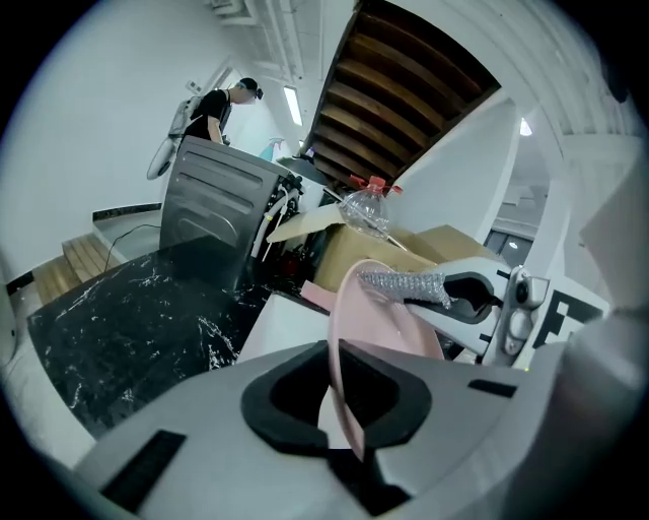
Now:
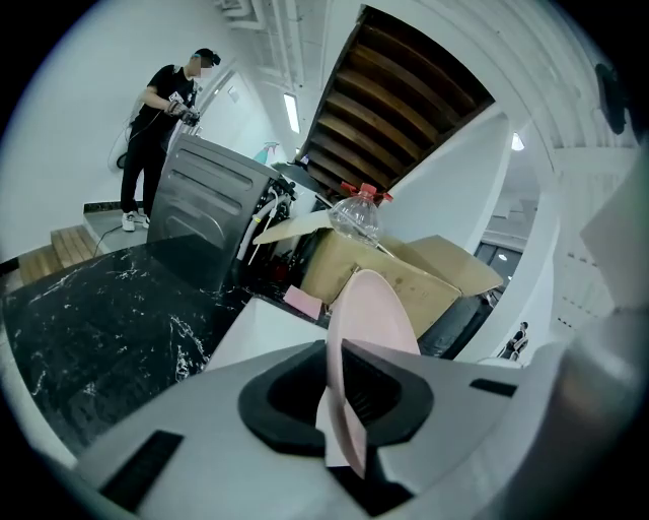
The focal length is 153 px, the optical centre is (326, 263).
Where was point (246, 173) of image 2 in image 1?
[255, 171]
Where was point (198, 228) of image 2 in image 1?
[211, 228]
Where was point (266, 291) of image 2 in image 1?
[283, 288]
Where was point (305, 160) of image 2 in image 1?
[310, 153]
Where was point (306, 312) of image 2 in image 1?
[323, 306]
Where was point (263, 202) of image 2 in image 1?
[273, 200]
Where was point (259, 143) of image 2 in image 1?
[263, 139]
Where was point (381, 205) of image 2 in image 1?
[389, 196]
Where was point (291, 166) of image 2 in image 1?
[297, 160]
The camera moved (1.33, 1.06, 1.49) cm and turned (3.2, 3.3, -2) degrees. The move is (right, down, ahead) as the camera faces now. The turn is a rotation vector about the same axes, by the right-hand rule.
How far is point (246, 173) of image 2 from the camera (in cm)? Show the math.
In image 1: (255, 171)
Lens distortion: too large to triangulate
Depth ≈ 46.3 cm
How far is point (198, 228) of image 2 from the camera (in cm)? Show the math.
In image 1: (211, 228)
Lens distortion: too large to triangulate
Depth ≈ 50.0 cm
